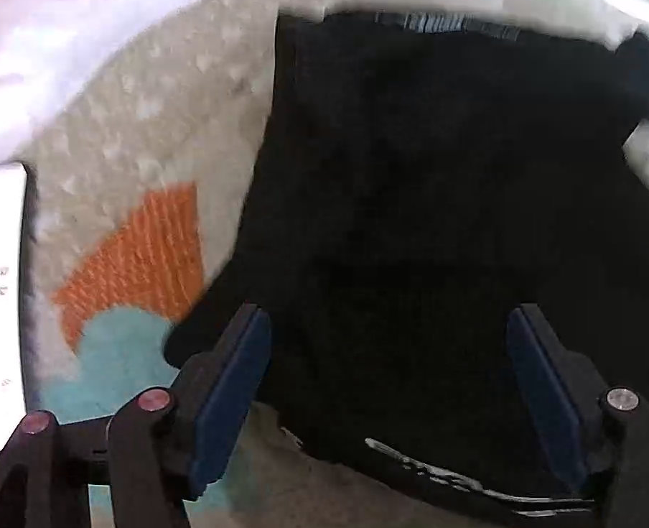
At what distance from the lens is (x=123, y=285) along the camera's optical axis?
0.587 feet

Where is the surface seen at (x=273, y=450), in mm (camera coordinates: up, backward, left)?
(-68, -152, 20)

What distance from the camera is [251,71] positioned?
0.846 feet

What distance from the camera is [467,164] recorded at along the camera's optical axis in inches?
8.37

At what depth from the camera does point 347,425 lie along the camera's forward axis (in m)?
0.15

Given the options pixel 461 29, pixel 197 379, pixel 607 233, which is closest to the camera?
pixel 197 379

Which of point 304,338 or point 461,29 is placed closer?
point 304,338

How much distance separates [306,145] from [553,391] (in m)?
0.16

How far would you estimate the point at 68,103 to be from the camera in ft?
0.75

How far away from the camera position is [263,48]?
271mm

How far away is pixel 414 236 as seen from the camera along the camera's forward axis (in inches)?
7.42

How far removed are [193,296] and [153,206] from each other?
52 millimetres

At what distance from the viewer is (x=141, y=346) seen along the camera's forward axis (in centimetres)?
16.5

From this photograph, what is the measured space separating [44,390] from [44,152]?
0.13 m

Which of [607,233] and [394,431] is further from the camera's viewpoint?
[607,233]

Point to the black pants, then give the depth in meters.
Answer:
[447,228], 0.193 meters

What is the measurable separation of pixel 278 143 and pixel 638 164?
0.829 feet

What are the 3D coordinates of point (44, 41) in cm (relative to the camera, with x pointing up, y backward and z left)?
(15.7, -26.2, 22.5)
